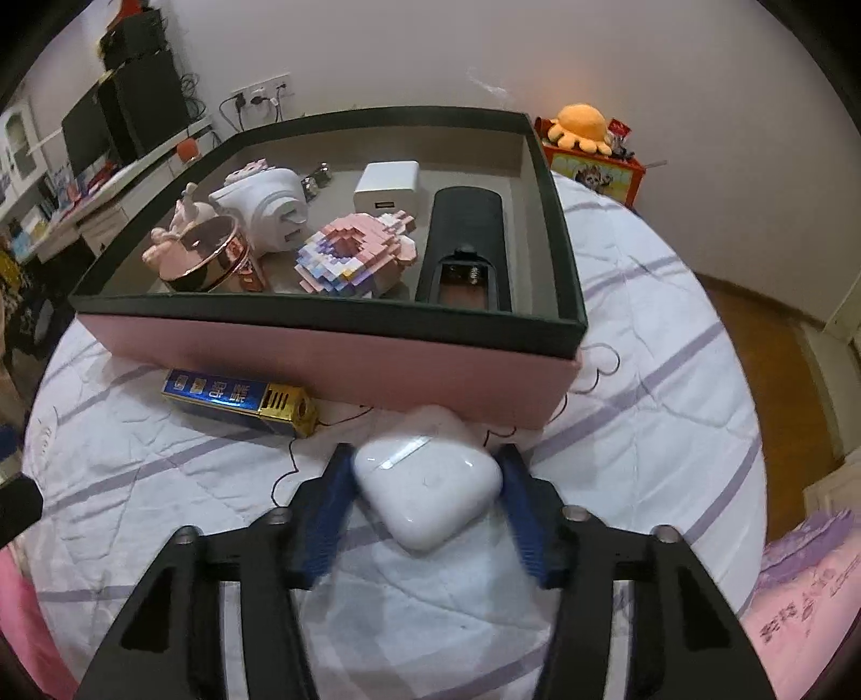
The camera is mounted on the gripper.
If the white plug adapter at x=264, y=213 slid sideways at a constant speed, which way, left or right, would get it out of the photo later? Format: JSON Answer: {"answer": "right"}
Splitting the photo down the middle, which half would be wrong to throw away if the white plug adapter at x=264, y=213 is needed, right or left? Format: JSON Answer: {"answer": "left"}
